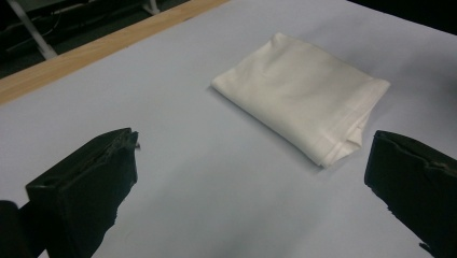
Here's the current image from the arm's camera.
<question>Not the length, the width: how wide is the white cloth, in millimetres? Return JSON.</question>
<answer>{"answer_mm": 169}</answer>
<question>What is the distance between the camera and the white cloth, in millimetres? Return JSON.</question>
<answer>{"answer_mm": 268}</answer>
